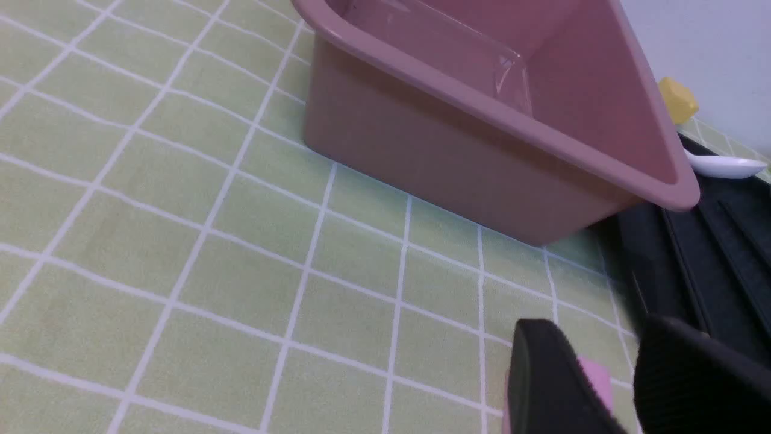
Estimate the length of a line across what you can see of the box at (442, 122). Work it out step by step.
Physical size ≈ 21.3 cm
Edges: (304, 122), (672, 122)
Size in pixels = 672 - 304 = 368 px
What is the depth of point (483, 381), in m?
0.26
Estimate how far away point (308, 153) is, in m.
0.30
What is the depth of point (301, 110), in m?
0.32
